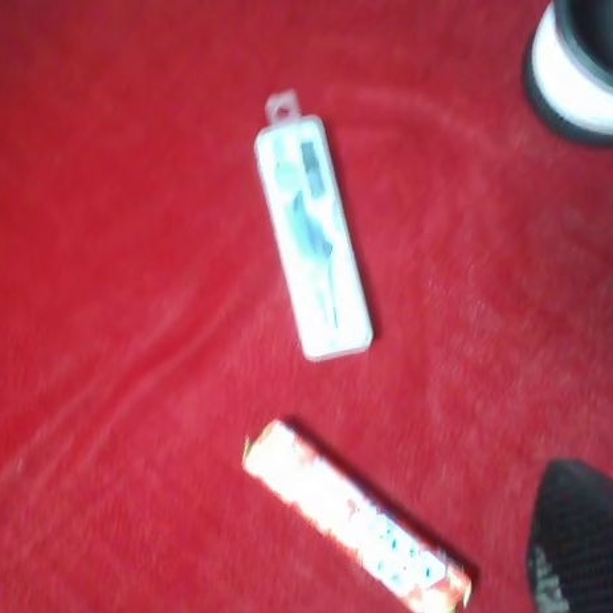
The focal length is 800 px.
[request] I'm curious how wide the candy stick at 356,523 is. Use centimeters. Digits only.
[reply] 3.1
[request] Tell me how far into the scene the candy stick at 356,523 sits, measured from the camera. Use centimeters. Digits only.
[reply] 41.3
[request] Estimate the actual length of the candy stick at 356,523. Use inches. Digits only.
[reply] 5.2
